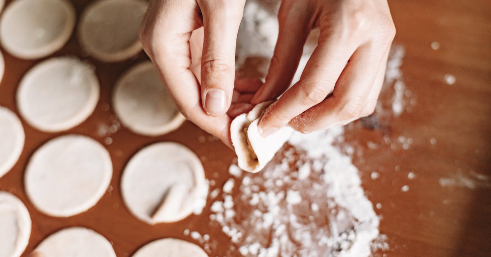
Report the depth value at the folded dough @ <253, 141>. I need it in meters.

0.332 meters

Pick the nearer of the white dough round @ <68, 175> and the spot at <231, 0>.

The spot at <231, 0>

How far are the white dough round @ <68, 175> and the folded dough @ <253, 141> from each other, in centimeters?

13.9 centimeters

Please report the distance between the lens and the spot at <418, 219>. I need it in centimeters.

36.7 centimeters

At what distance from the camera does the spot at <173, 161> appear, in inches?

14.9 inches

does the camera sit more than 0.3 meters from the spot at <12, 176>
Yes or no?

Yes

